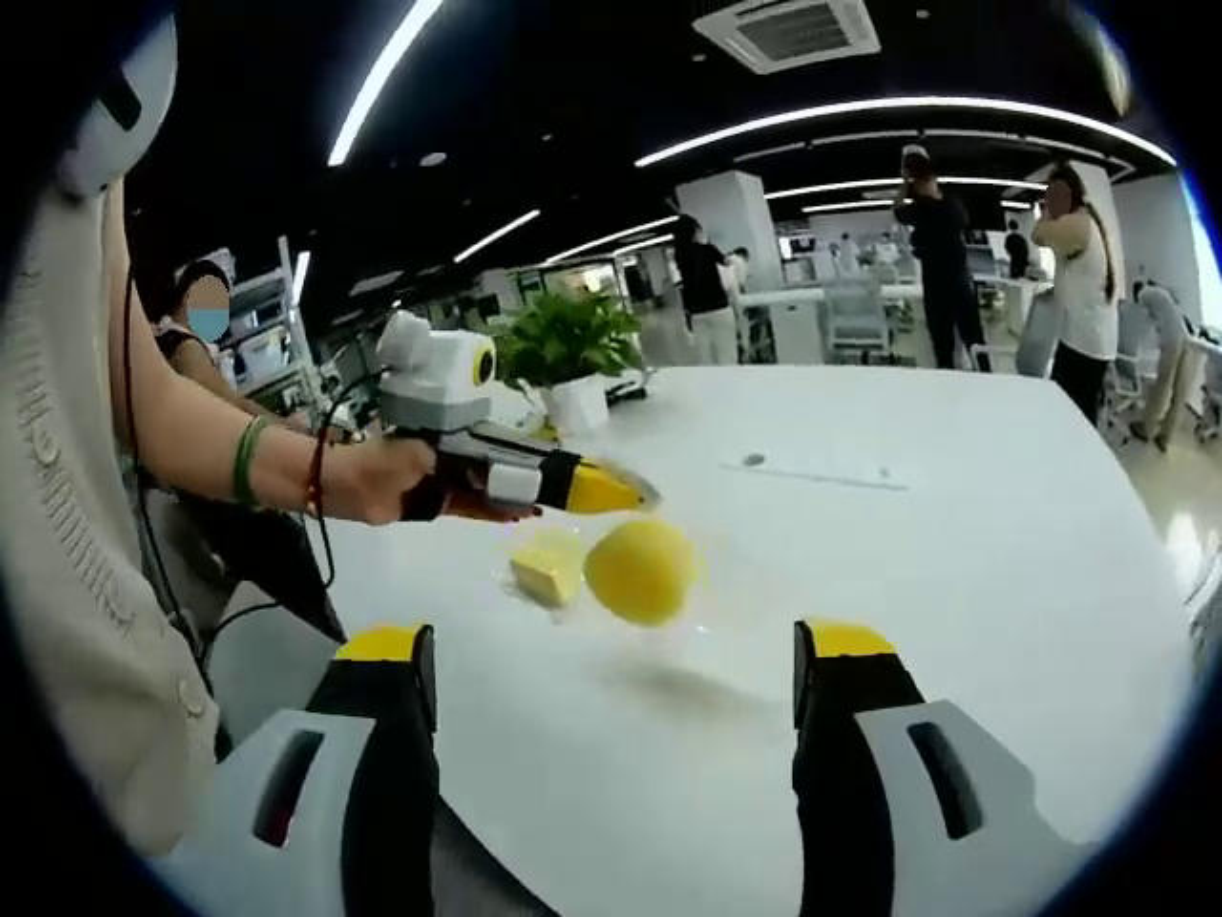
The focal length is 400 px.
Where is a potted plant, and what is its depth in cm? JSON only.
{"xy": [569, 342], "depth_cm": 83.4}
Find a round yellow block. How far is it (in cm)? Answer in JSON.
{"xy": [642, 568], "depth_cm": 26.4}
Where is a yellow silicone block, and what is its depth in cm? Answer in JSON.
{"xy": [545, 564], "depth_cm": 42.7}
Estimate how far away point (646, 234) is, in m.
5.095
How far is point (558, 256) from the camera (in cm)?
530.1
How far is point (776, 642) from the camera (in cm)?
30.3
